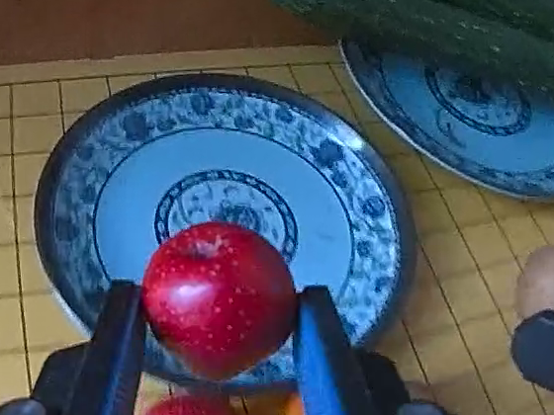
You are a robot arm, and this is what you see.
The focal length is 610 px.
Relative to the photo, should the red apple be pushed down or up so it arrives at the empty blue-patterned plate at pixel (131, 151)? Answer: Up.
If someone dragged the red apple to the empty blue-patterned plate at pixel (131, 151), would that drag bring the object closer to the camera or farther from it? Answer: Farther.
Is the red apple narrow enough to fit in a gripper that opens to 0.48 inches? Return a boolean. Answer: False
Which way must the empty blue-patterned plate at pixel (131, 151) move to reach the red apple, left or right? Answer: Right.
